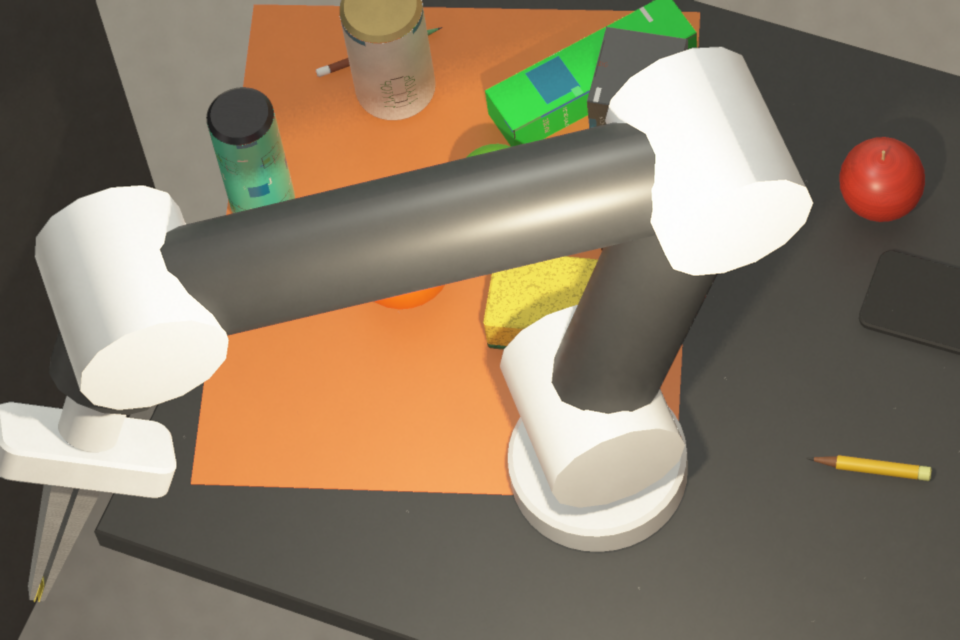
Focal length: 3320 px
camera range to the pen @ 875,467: 2.52 meters
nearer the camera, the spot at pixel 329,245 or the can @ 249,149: the spot at pixel 329,245
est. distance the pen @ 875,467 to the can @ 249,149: 0.54 meters
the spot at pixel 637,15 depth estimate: 2.70 meters
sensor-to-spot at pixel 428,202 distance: 2.19 meters
